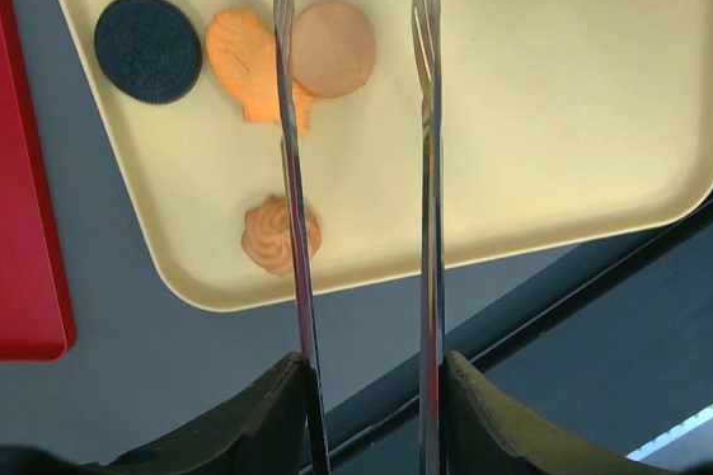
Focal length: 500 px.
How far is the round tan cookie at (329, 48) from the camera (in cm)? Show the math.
True size ~ 3.9 cm
Edge pixels: (292, 48), (375, 48)
Size in the image = 375 - 292 = 83 px
Depth = focal length * true size / size in the image = 500 * 3.9 / 83 = 23.5 cm
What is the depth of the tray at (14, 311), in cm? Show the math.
True size ~ 17.5 cm
Edge pixels: (16, 29), (16, 360)
Size in the image = 360 - 29 = 331 px
Depth = focal length * true size / size in the image = 500 * 17.5 / 331 = 26.4 cm
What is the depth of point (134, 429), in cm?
31.3
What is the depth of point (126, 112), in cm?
24.4
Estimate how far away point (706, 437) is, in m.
0.341
